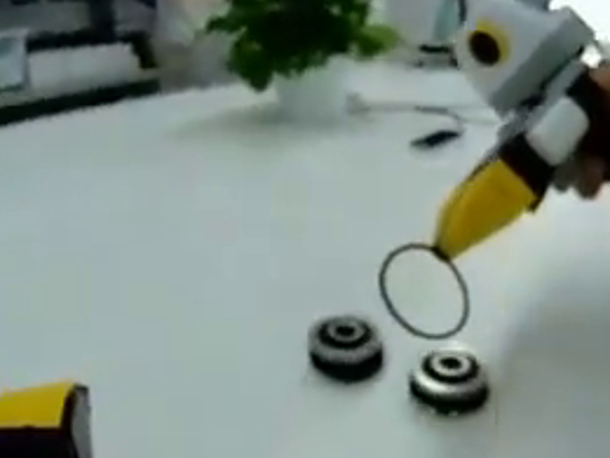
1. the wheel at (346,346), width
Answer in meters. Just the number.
0.041
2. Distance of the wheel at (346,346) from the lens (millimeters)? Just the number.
260
